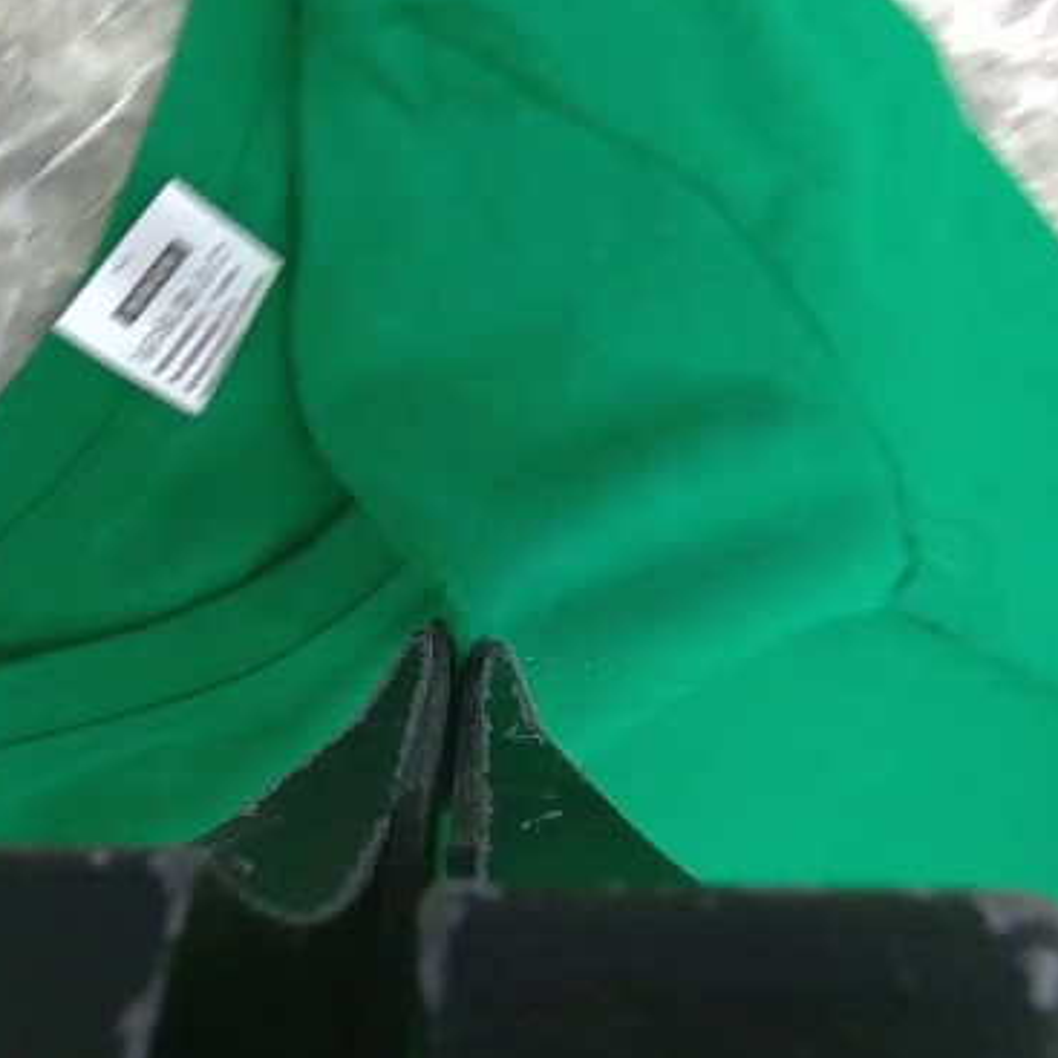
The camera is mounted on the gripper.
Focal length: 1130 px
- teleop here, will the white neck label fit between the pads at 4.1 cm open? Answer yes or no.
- yes
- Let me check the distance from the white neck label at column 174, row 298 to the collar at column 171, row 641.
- around 6.7 cm
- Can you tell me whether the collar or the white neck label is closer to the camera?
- the white neck label
